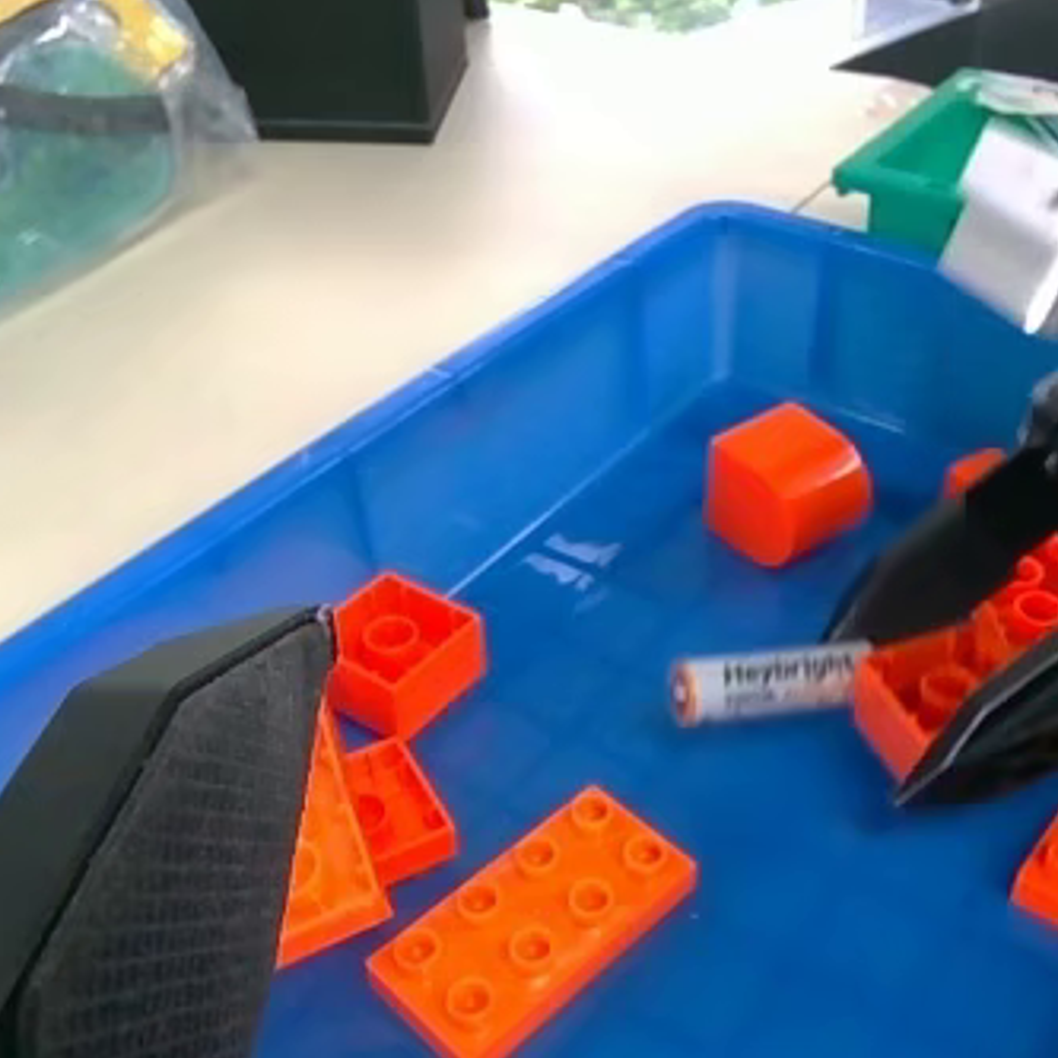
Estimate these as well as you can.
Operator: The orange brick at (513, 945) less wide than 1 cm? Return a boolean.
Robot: False
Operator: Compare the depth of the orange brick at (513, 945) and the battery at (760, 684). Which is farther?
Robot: battery
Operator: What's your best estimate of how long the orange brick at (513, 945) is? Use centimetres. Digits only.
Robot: 5.7
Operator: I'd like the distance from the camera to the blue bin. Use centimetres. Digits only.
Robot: 23.6
